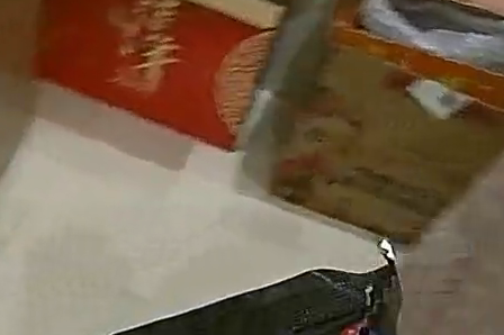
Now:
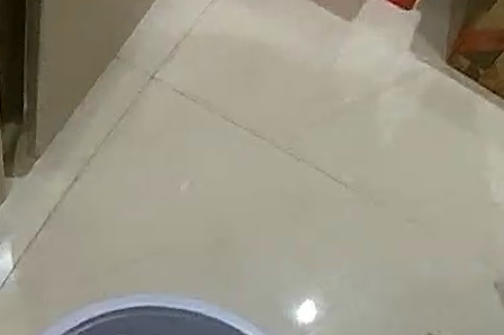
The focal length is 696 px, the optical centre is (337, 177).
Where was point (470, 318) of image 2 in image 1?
out of view
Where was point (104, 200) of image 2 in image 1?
out of view
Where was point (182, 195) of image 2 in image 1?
out of view
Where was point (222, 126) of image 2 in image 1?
[67, 277]
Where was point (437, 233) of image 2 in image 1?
out of view
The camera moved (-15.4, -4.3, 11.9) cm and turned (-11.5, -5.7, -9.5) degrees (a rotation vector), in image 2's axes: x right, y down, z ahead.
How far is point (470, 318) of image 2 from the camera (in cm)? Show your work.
Match in image 1: out of view, so can't triangulate
Depth ≈ 88.4 cm
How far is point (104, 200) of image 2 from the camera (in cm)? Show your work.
Match in image 1: out of view, so can't triangulate
Depth ≈ 77.4 cm
